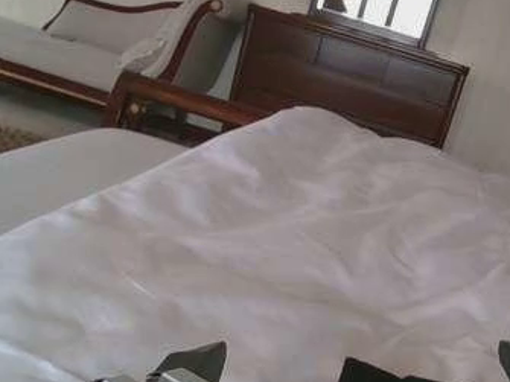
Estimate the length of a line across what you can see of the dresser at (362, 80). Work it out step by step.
Physical size ≈ 114.8 cm
Opposite edges: (241, 53), (458, 102)
Apparent size = √((458 - 241)² + (102 - 53)²) = 222 px
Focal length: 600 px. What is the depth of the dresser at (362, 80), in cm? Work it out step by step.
Distance = focal length · physical size / apparent size = 600 · 114.8 / 222 = 310.3 cm
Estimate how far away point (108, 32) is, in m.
3.490
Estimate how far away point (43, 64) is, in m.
2.943
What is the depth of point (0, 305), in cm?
32.3
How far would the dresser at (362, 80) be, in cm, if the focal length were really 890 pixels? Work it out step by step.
Distance = focal length · physical size / apparent size = 890 · 114.8 / 222 = 460.2 cm
